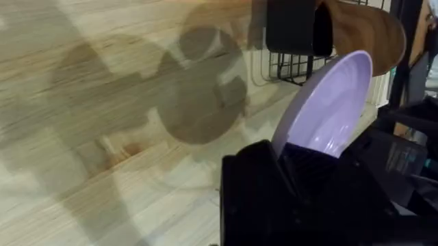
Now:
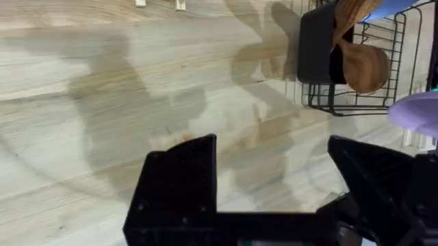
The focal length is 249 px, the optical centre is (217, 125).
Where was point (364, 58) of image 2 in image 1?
[365, 26]
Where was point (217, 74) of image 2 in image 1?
[162, 52]
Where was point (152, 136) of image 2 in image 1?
[75, 158]
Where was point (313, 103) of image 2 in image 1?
[282, 74]
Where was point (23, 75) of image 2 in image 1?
out of view
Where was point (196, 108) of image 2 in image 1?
[136, 105]
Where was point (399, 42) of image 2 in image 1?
out of view
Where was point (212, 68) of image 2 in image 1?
[153, 44]
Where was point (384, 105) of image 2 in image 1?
hidden
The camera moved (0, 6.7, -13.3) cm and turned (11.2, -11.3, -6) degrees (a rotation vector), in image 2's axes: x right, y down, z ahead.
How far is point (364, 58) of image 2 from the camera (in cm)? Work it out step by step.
Match in image 1: (365, 26)
Lens distortion: small
With the camera's turn undone = (365, 26) rotated by (-11.2, 11.3, 6) degrees = (439, 88)
Parallax in x = 439 - 364 = 75 px
Pixels from centre = 439 - 217 = 222 px
Depth = (focal length · move right - pixels from centre · move ahead) / parallax = (249 · 0 - 222 · (-13.3)) / 75 = (0 - (-2952.6)) / 75 = 2952.6 / 75 = 39.4 cm
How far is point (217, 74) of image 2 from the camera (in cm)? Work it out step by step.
Match in image 1: (162, 52)
Lens distortion: small
With the camera's turn undone = (162, 52) rotated by (-11.2, 11.3, 6) degrees = (218, 101)
Parallax in y = 101 - 74 = 27 px
Pixels from centre = 101 - 125 = -24 px
Depth = (focal length · move down - pixels from centre · move ahead) / parallax = (249 · 6.7 - (-24) · (-13.3)) / 27 = (1668.3 - 319.2) / 27 = 1349.1 / 27 = 50.0 cm
